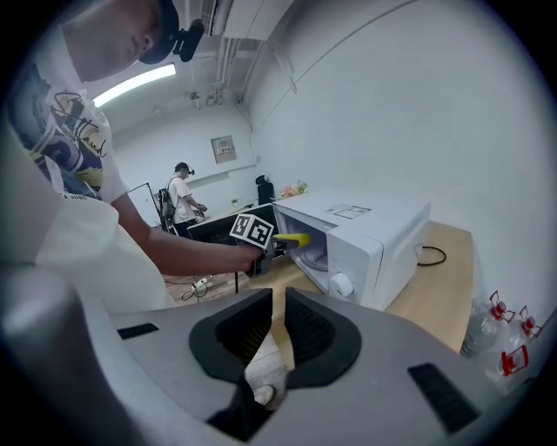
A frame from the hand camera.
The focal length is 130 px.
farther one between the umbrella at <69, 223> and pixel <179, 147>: umbrella not visible
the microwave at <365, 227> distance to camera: 18 cm
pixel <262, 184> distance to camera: 273 cm
